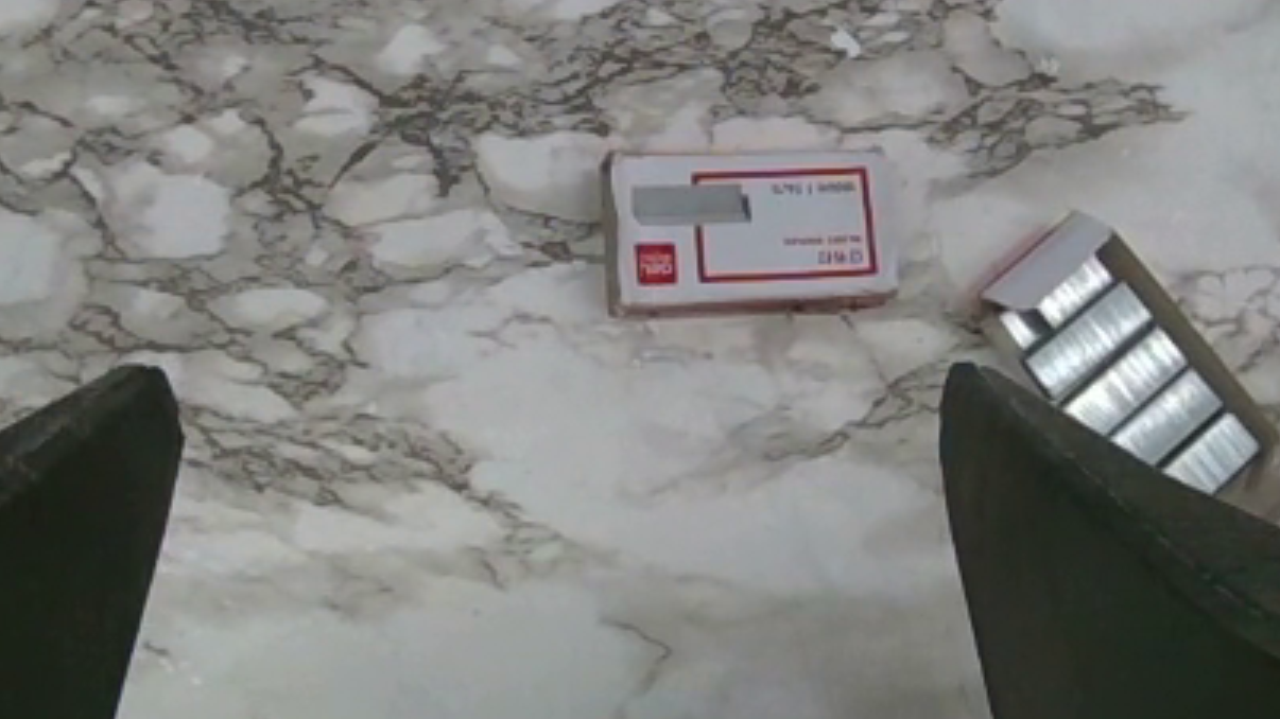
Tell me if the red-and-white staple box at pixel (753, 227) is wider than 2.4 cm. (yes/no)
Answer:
Yes
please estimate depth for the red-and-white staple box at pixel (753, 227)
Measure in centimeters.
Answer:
Roughly 32.9 cm from the viewpoint.
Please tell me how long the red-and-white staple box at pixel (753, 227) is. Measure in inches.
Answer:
Around 2.6 in, longest side.
